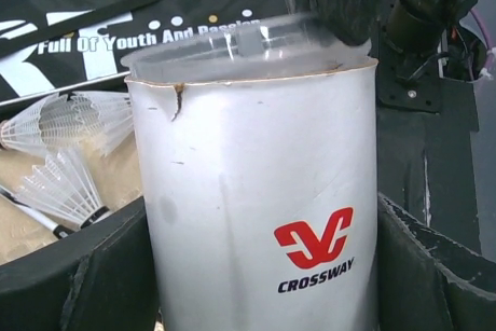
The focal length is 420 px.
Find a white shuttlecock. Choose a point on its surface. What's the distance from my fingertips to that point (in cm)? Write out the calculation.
Where the fingertips would meet: pixel (270, 200), depth ≈ 14.8 cm
White shuttlecock: pixel (60, 189), depth ≈ 33.1 cm
Forward = object depth − fingertip depth = 33.1 − 14.8 = 18.3 cm
Right of the fingertips ≈ -17.7 cm
Down from the fingertips ≈ 2.2 cm
Distance = √(forward² + right² + down²) = √(18.3² + (-17.7)² + 2.2²) = 25.6 cm
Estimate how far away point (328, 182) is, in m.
0.09
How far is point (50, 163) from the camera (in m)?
0.33
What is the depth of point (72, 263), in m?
0.08
